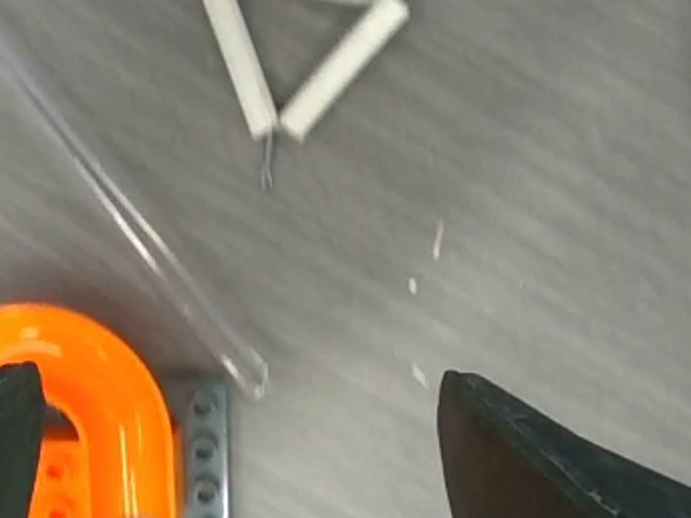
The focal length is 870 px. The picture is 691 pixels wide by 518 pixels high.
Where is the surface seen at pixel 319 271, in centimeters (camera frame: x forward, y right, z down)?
(30.9, -1.0, 0.4)

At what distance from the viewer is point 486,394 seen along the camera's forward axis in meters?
0.132

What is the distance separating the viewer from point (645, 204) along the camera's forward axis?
31.0 centimetres

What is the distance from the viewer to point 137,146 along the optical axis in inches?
11.85

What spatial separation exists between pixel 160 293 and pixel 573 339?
0.146 metres

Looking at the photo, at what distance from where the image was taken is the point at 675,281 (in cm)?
31.3

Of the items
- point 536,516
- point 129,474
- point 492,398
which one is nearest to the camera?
point 536,516

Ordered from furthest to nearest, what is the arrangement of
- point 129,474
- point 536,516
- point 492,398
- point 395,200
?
point 395,200 → point 129,474 → point 492,398 → point 536,516

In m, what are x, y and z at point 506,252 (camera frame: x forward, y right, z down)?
(0.310, 0.055, -0.002)

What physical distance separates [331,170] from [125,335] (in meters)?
0.094

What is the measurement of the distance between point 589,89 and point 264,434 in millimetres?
164

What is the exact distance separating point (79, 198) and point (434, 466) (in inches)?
6.29

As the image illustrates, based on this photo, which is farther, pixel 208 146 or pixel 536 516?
pixel 208 146

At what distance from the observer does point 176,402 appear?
304 mm

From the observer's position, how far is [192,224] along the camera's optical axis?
0.305 m

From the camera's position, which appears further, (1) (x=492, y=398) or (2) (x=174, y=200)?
(2) (x=174, y=200)

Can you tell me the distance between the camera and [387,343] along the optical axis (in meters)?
0.313

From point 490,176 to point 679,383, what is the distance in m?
0.100

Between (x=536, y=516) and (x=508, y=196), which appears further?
(x=508, y=196)

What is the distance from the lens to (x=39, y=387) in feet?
0.478

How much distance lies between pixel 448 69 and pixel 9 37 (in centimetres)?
15.1

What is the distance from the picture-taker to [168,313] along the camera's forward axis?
1.005 feet

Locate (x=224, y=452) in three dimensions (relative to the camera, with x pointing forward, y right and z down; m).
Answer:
(0.307, -0.044, 0.069)
